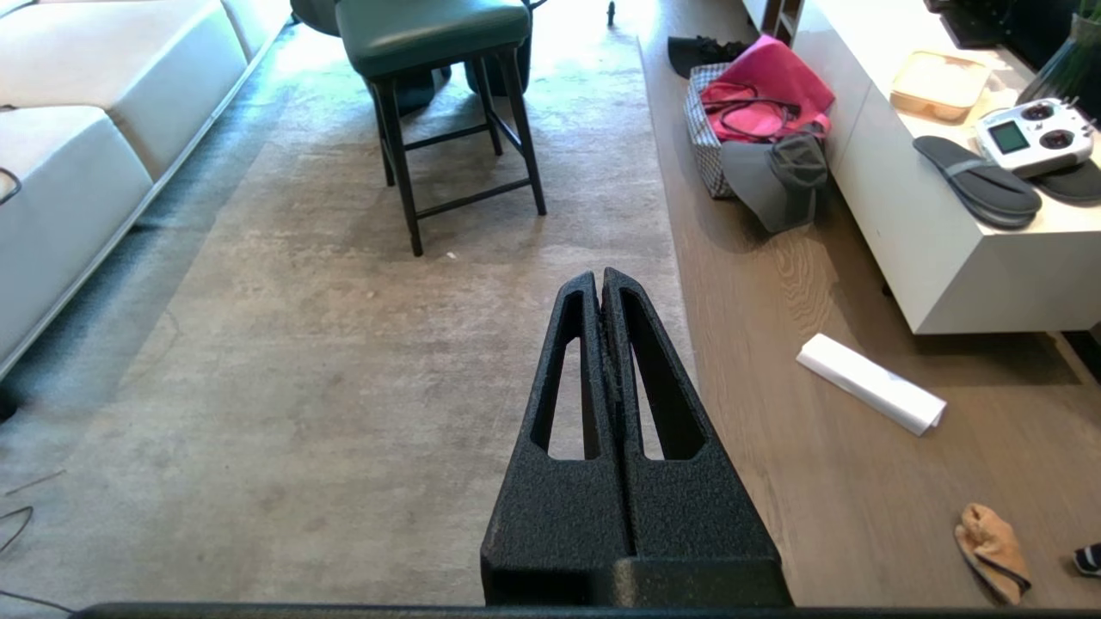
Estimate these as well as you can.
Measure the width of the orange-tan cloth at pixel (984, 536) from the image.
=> 9.0 centimeters
